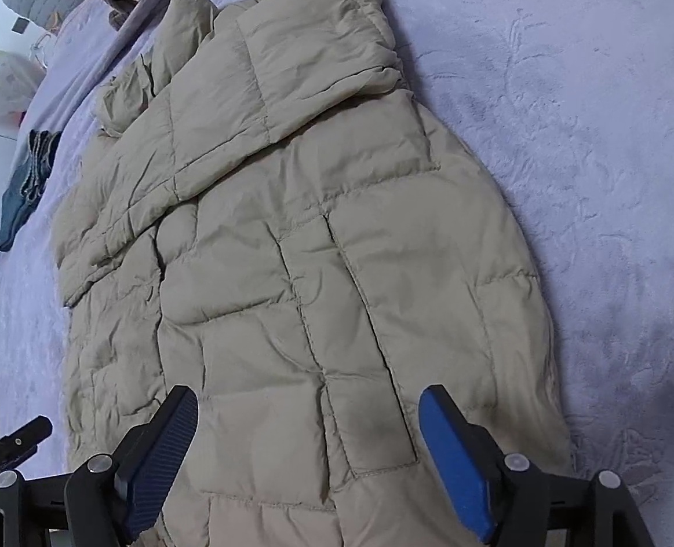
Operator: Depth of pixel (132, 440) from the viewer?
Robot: Approx. 7.8 centimetres
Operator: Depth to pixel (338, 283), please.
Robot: Approx. 18.8 centimetres
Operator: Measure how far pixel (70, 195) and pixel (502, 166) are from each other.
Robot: Approx. 51.9 centimetres
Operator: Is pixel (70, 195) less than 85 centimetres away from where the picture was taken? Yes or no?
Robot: Yes
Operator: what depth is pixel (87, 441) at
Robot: Approx. 32.1 centimetres
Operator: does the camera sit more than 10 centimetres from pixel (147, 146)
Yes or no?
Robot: Yes
